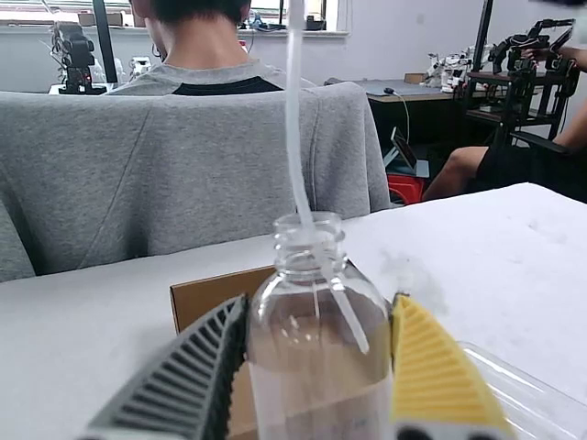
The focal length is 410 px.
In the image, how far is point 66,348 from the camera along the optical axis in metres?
0.367

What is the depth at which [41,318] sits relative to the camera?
408 mm

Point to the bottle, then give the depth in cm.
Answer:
(316, 366), 11.3 cm

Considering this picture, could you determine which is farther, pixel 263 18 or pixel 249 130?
pixel 263 18

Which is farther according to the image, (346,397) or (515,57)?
(515,57)

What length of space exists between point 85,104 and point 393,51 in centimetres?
288.7

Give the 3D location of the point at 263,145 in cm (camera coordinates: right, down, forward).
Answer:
(-3.7, -9.6, 50.7)

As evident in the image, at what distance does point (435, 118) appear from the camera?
220.8 centimetres

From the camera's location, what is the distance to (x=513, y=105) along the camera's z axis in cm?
169.4

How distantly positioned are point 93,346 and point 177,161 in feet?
0.697

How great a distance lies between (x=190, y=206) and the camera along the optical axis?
49.9 centimetres

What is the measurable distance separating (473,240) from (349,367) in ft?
1.514

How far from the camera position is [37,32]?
2140mm

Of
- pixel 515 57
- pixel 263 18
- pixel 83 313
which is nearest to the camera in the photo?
pixel 83 313

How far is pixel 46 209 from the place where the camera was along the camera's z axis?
1.496 ft

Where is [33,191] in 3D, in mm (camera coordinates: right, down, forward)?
(-278, -34, 444)

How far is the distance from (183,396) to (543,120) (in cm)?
213.4

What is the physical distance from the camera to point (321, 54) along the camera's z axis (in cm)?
280.5
